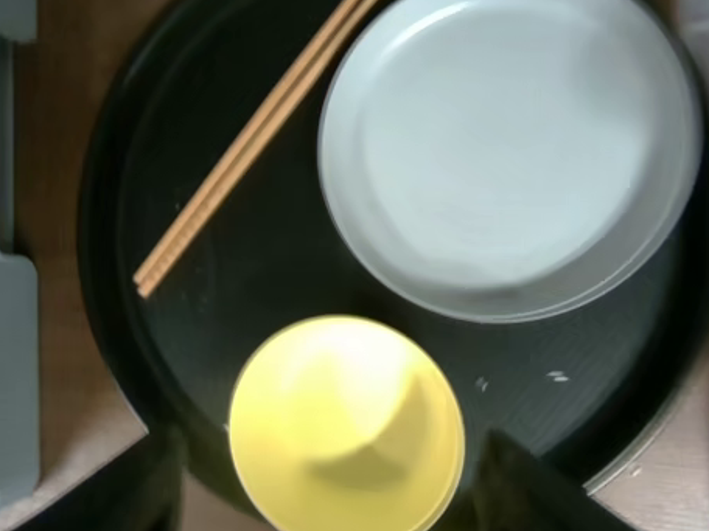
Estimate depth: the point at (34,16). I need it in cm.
33.9
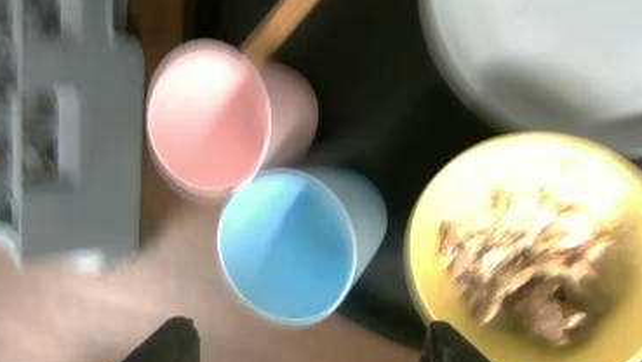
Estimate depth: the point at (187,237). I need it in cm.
41.4
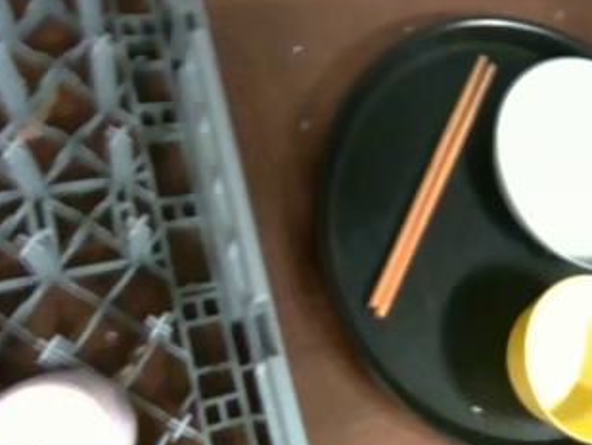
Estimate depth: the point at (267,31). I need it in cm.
49.5
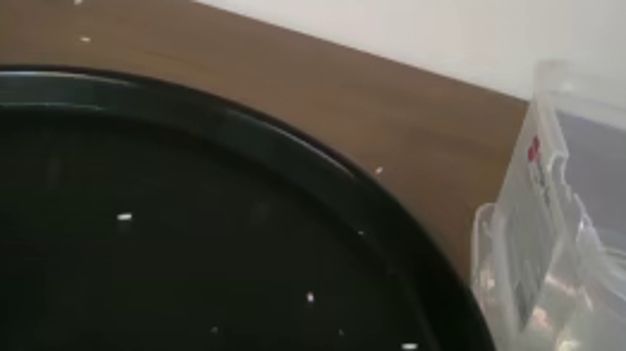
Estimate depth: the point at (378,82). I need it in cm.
58.6
